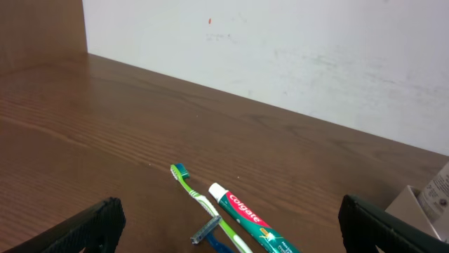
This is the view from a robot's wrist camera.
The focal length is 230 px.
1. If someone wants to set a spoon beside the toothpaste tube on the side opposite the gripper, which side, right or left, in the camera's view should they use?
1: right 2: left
1
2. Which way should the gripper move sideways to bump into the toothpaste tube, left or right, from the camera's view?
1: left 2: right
2
